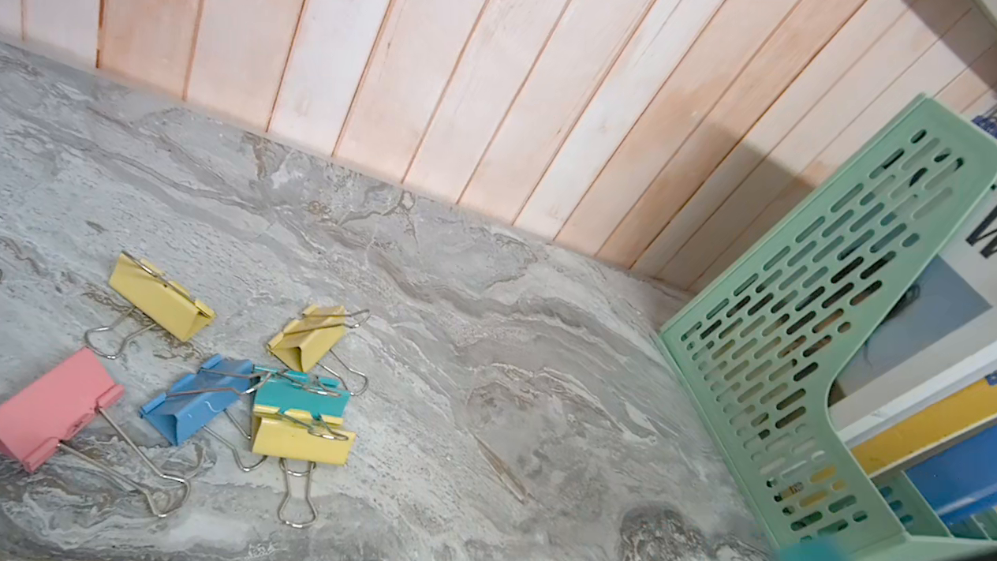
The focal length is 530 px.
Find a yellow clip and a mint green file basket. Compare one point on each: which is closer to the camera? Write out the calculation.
Yellow clip: pixel (141, 282), depth ≈ 27.8 cm
Mint green file basket: pixel (767, 335), depth ≈ 47.6 cm
Comparison: 27.8 < 47.6
Closer to the camera: yellow clip
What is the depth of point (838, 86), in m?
0.573
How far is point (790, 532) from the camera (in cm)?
43.3
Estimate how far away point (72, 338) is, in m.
0.260
